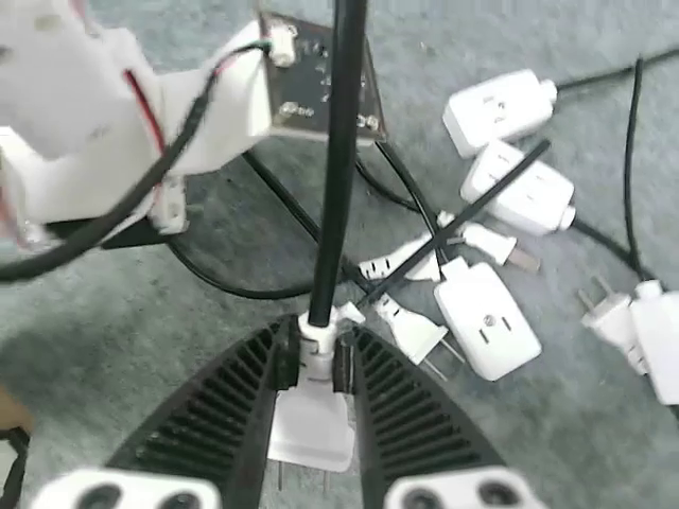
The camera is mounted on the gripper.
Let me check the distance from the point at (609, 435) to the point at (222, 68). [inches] 9.3 in
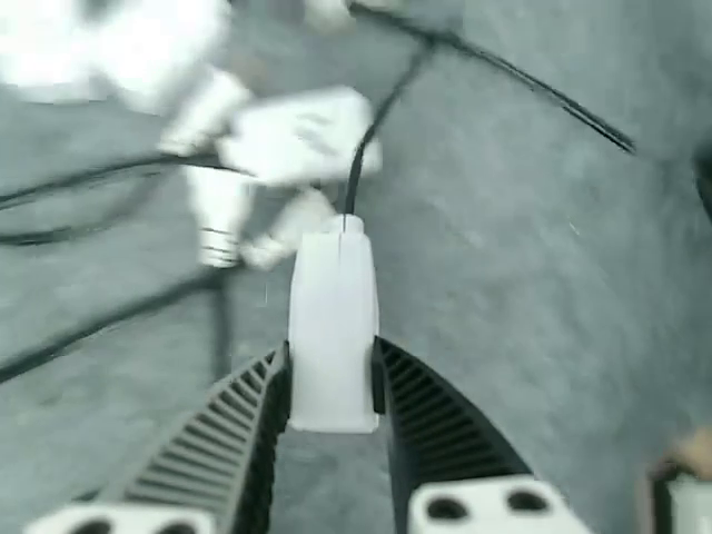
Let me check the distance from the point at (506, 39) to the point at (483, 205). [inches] 3.1 in
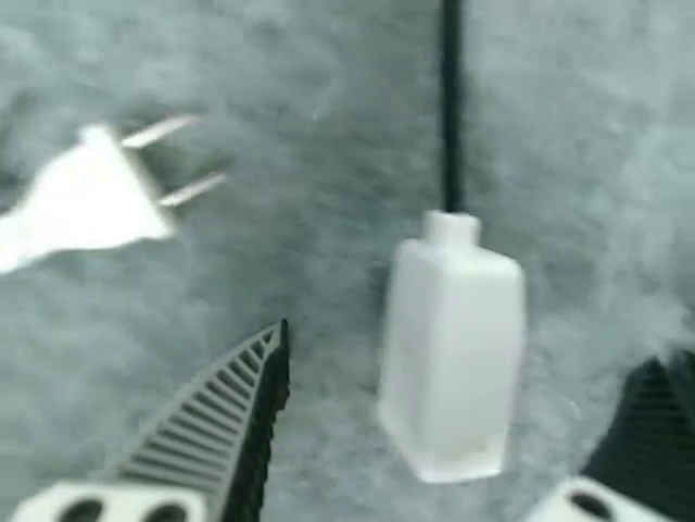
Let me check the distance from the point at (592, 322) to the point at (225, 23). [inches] 4.9 in
